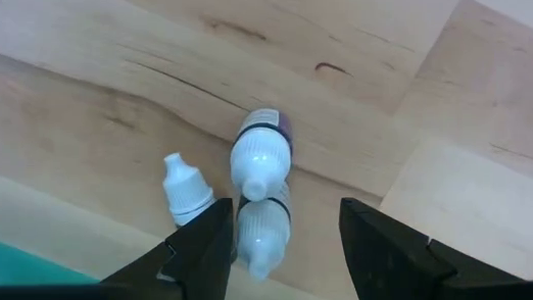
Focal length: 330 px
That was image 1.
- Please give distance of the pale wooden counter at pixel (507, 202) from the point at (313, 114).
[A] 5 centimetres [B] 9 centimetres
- [B]
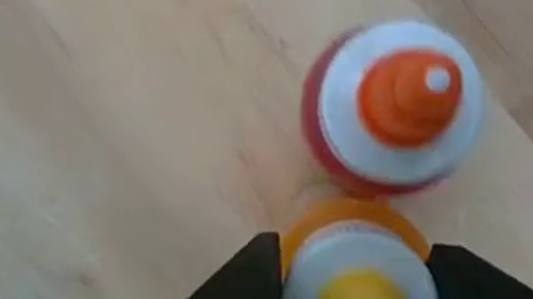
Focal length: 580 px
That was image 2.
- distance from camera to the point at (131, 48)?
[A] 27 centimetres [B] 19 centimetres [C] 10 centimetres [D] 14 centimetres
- [B]
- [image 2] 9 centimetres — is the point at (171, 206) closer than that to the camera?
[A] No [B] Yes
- [A]
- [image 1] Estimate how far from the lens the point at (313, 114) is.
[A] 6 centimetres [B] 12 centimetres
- [B]
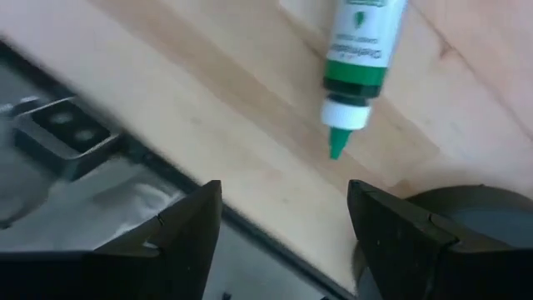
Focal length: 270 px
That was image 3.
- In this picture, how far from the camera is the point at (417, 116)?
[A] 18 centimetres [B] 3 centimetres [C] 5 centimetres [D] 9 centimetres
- [A]
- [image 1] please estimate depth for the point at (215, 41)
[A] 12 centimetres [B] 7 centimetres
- [A]
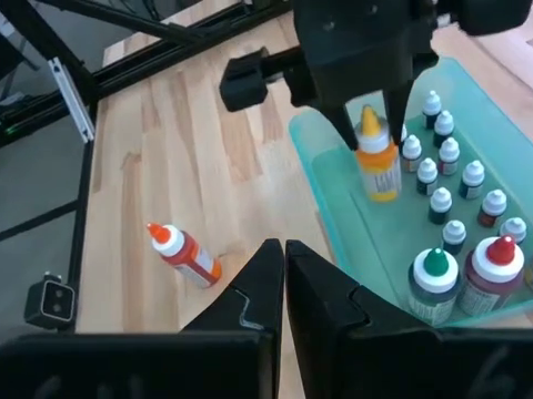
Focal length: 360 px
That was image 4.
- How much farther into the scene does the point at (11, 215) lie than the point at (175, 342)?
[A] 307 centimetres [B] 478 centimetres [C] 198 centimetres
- [C]
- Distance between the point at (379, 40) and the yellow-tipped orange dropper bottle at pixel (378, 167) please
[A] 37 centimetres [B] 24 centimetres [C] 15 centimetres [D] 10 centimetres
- [C]
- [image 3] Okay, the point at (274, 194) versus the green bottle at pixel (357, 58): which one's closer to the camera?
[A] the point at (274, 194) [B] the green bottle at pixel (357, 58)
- [B]
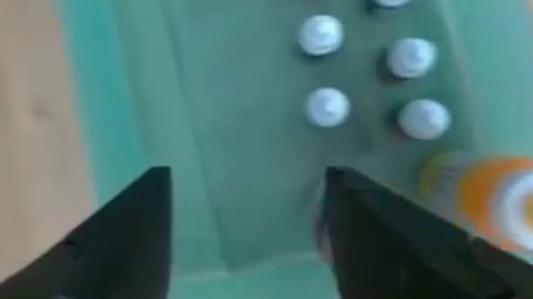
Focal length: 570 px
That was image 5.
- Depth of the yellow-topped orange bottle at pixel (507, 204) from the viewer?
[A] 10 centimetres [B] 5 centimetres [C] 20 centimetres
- [C]
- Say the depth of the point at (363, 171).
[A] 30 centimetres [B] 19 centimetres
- [A]
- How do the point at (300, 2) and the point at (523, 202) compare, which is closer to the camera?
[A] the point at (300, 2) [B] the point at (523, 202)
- [B]
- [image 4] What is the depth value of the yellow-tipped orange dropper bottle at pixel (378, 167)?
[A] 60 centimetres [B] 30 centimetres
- [B]
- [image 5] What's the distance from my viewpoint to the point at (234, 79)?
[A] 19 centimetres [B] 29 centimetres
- [B]
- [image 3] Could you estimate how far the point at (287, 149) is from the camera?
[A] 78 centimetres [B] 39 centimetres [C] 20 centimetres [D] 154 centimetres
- [C]
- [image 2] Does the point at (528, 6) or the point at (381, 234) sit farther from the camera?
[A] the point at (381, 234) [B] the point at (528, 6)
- [B]
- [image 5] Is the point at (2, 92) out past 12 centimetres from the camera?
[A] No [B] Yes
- [B]
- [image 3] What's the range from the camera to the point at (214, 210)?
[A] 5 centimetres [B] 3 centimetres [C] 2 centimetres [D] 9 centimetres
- [D]
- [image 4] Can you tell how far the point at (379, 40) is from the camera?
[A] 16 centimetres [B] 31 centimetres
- [A]
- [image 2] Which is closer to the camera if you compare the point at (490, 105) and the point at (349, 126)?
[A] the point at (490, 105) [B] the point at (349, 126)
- [B]
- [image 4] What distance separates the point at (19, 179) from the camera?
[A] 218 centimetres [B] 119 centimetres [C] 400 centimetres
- [A]
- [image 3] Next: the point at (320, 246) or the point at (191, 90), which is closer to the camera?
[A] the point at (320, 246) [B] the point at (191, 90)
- [B]
